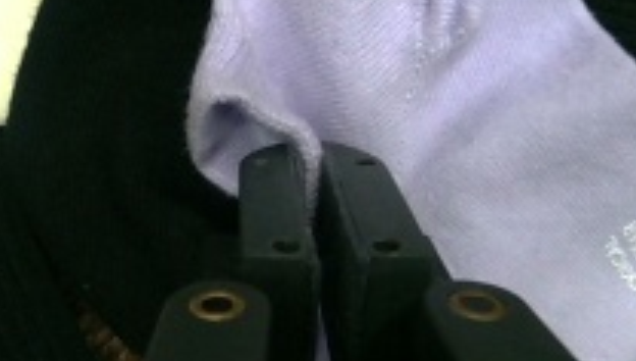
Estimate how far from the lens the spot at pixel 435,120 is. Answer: Around 9 cm
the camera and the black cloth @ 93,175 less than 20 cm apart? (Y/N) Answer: Y
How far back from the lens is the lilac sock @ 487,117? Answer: Around 10 cm
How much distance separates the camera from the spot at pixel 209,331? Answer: Around 6 cm
